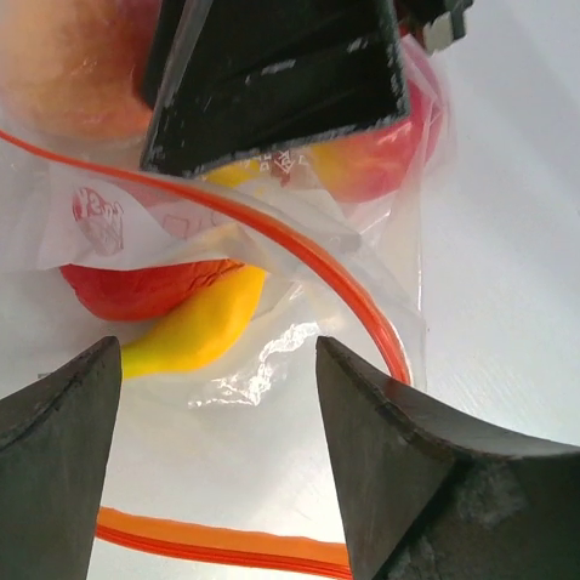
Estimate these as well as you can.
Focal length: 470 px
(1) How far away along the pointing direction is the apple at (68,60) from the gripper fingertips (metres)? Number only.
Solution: 0.135
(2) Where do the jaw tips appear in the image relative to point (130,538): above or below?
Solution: above
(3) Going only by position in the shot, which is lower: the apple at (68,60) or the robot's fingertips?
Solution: the robot's fingertips
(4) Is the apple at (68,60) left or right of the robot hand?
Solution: left
